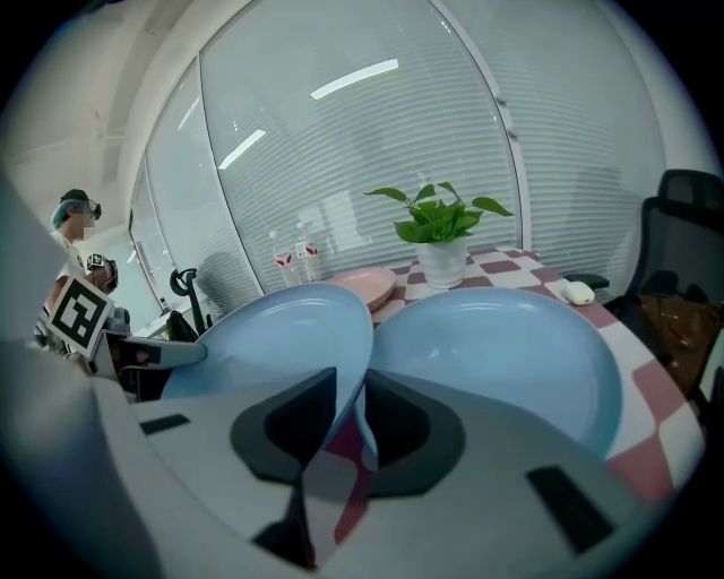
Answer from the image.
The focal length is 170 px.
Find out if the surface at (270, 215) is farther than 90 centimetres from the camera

no

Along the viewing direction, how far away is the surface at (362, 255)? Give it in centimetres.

approximately 58.7 centimetres

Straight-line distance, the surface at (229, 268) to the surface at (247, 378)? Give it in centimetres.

approximately 90.0 centimetres

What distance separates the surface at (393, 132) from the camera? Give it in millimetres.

approximately 386 millimetres

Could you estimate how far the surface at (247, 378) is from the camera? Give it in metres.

approximately 0.151 metres

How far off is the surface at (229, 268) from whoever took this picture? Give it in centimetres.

approximately 80.8 centimetres

